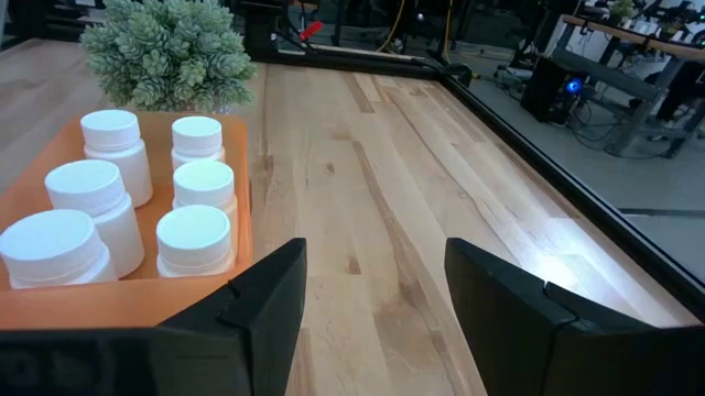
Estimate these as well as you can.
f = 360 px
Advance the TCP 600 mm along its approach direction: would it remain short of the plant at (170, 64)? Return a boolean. False
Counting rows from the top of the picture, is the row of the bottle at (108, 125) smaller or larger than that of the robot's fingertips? Smaller.
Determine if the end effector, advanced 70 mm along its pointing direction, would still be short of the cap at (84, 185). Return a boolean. True
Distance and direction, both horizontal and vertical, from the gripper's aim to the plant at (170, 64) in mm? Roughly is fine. 169 mm left; 55 mm up.
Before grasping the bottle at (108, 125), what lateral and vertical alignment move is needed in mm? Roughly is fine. 185 mm left; 14 mm up.
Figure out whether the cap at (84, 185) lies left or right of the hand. Left.
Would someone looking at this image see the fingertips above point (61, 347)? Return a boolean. True.
